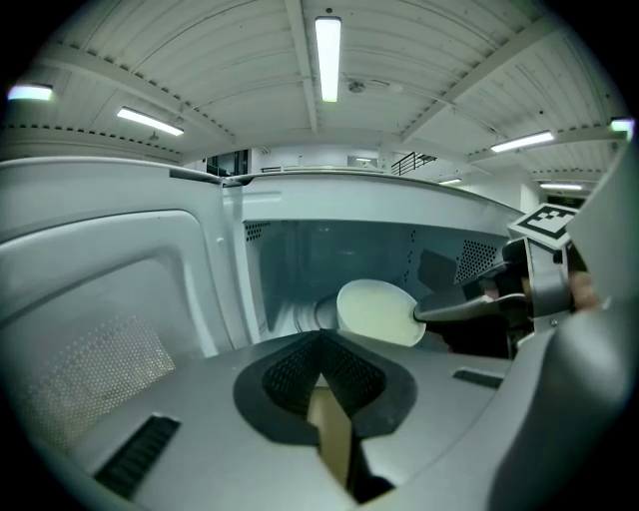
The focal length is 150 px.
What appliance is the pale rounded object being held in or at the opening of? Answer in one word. Microwave
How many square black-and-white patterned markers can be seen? Just one
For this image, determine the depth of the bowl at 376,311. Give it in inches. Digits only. 5.9
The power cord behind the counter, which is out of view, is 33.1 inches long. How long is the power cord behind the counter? The power cord is 33.1 inches long.
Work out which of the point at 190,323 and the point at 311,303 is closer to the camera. point at 190,323
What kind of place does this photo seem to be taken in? It is an indoor space with a white ribbed ceiling and bright strip lights.
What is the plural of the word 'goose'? Geese
